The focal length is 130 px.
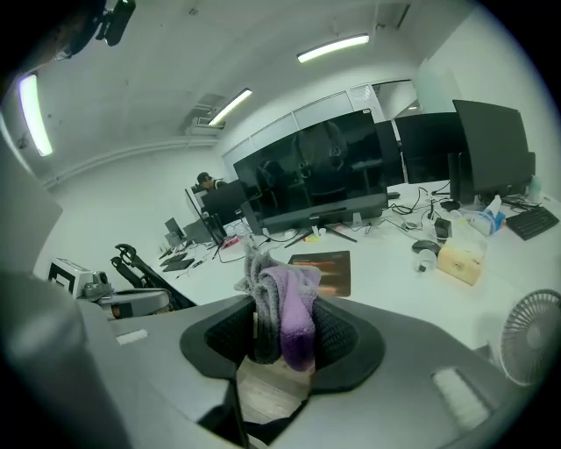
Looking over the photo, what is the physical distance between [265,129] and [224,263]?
11.032 ft

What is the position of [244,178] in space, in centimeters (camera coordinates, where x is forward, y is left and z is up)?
(62.5, 17.5, 24.0)

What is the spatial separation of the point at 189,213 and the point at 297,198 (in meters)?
3.34

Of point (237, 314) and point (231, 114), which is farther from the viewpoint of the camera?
point (231, 114)

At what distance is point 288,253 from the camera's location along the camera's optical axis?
0.60 m

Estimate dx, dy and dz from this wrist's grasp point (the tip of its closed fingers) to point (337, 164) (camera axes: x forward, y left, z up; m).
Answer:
(0.341, -0.223, 0.286)

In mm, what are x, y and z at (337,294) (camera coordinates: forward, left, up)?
(314, -153, -180)

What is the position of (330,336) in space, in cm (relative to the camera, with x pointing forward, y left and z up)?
(6.7, -3.2, -7.0)

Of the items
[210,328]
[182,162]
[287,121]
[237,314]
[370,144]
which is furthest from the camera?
[182,162]

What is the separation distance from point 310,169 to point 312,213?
0.19 metres

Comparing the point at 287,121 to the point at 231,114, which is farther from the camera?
the point at 231,114

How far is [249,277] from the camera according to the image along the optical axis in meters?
0.10

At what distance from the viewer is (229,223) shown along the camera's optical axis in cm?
129.2

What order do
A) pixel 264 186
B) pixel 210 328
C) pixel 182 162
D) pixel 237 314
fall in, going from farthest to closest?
pixel 182 162 → pixel 264 186 → pixel 237 314 → pixel 210 328

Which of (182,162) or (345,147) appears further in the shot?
(182,162)

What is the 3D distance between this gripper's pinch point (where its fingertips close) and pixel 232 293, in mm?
461

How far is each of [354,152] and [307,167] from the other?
0.19m

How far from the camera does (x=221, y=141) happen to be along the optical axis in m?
3.39

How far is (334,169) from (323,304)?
498mm

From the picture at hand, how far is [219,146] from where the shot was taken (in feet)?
11.48

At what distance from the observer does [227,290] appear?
0.50 meters

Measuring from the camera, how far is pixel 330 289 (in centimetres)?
33.6

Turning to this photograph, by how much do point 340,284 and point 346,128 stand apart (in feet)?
1.69

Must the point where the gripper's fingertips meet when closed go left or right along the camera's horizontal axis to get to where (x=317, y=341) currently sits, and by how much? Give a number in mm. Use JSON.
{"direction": "right", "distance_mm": 36}

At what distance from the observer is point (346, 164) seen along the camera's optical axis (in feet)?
1.43

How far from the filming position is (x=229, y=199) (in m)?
1.26

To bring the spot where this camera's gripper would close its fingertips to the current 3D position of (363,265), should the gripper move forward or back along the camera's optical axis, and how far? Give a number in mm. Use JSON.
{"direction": "forward", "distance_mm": 260}
